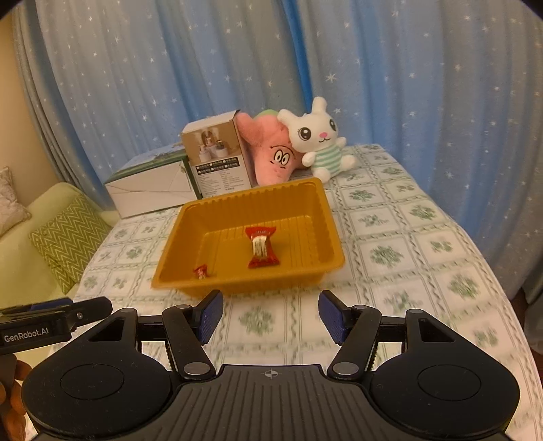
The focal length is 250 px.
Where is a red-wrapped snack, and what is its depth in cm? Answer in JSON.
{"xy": [264, 256], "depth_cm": 40.1}
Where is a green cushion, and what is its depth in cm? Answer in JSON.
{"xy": [68, 241], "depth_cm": 97.1}
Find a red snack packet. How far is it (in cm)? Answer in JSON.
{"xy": [200, 271], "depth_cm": 40.3}
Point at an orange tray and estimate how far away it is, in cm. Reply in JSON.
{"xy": [208, 233], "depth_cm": 50.7}
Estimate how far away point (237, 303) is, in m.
0.366
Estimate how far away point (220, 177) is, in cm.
61.1
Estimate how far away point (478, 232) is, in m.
0.848
